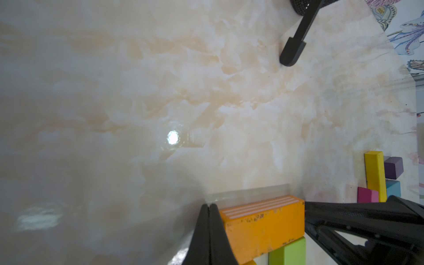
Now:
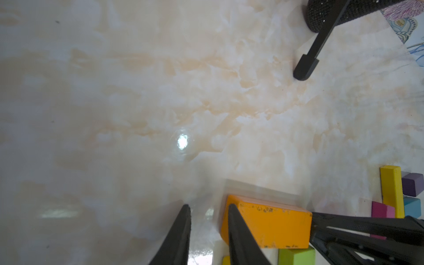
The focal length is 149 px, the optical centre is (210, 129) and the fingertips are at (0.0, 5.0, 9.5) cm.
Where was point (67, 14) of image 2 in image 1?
out of view
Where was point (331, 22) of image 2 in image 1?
[316, 3]
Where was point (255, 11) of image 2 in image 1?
out of view
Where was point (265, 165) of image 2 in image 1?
[252, 158]
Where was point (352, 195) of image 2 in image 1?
[340, 182]
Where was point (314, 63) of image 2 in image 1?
[301, 46]
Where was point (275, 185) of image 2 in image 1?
[263, 179]
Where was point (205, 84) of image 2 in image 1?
[181, 70]
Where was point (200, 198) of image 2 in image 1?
[180, 201]
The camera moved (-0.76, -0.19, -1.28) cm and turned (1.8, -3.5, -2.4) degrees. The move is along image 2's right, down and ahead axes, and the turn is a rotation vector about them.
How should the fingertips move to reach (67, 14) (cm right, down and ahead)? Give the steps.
In image 1: out of view, so can't triangulate
Estimated depth ≈ 7.6 cm
Right of the camera ≈ -7.4 cm
Down from the camera ≈ -5.6 cm
Offset = (right, down, depth) − fingertips = (-7.4, -5.6, 7.6) − (0.0, 5.0, 9.5) = (-7.4, -10.6, -1.9) cm
Between the fingers? no
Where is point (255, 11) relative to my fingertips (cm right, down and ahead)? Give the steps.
In image 1: out of view, so can't triangulate
Estimated depth ≈ 13.4 cm
Right of the camera ≈ 4.1 cm
Down from the camera ≈ -10.0 cm
Offset = (right, down, depth) − fingertips = (4.1, -10.0, 13.4) − (0.0, 5.0, 9.5) = (4.1, -15.0, 3.9) cm
Between the fingers? no
